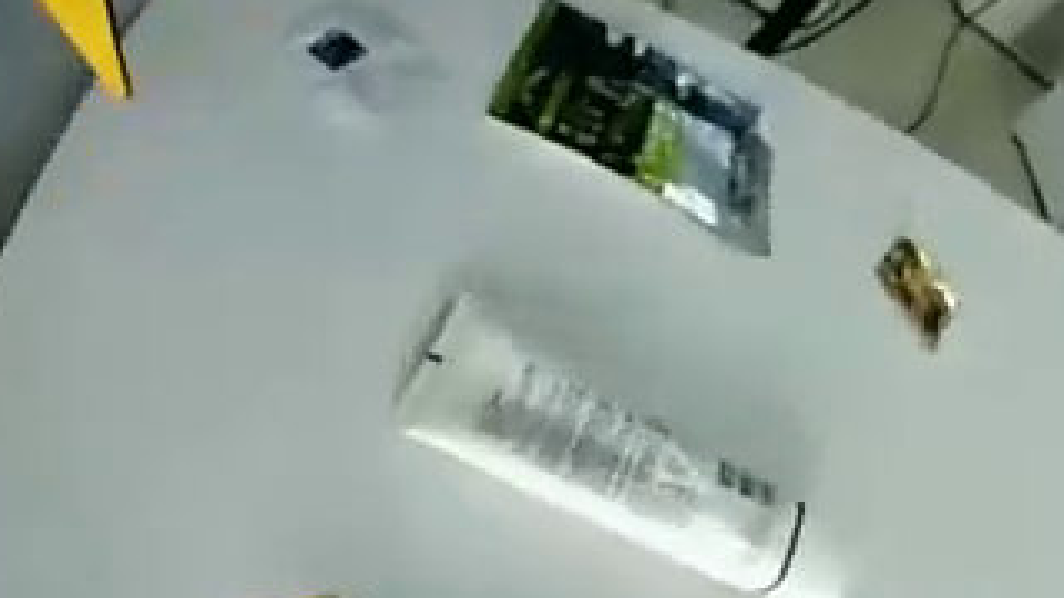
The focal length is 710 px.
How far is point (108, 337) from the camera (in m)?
0.194
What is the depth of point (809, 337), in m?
0.349
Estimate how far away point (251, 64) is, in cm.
26.7
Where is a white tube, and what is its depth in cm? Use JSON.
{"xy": [487, 403], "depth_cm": 23.7}
